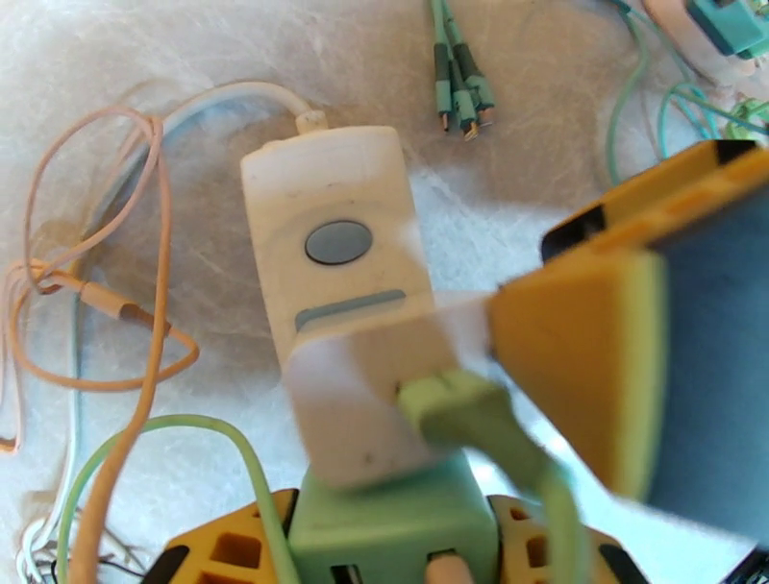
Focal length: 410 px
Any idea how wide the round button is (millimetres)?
About 12 mm across.
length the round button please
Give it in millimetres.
It's about 20 mm long.
